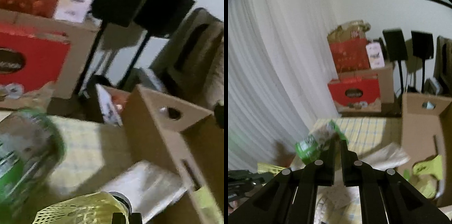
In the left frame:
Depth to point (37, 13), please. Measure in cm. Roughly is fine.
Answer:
65
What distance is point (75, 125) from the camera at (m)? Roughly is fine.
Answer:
0.47
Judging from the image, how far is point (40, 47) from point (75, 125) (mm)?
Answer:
263
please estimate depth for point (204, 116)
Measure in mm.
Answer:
604
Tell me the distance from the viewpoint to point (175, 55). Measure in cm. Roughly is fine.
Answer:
124
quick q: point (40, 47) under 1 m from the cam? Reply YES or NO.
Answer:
YES.
